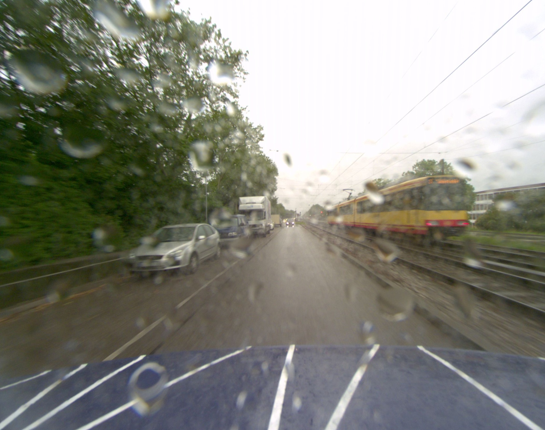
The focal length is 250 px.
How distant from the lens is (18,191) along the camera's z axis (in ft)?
28.4

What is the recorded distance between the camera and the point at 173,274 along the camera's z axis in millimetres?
6874

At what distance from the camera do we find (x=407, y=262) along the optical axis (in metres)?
8.68

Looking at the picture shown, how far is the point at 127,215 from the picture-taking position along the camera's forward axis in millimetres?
13763

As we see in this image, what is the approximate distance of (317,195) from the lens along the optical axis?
4408 cm

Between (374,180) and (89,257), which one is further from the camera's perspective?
(374,180)

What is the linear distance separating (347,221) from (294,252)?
58.9 feet

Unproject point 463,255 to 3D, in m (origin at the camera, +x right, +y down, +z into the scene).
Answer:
(7.50, 1.60, 9.10)

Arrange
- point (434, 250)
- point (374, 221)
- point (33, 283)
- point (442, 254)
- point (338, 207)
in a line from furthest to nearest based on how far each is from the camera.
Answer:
point (338, 207)
point (374, 221)
point (434, 250)
point (442, 254)
point (33, 283)

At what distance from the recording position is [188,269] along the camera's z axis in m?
7.20

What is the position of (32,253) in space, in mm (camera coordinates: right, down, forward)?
(-7538, 1219, 8590)

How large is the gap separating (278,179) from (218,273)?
62058 millimetres

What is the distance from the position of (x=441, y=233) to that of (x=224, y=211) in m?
25.7

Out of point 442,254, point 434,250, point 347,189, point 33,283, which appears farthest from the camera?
point 347,189

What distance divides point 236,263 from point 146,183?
26.2 feet

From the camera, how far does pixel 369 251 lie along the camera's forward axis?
1108 centimetres

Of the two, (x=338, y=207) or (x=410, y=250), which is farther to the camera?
(x=338, y=207)

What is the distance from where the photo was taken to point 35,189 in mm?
9157

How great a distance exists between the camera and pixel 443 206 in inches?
440

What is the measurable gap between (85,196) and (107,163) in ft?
5.62

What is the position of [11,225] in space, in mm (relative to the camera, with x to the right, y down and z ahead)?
(-7817, 337, 8259)

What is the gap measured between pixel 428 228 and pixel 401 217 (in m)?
2.70

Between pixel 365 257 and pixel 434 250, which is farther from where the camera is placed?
pixel 434 250
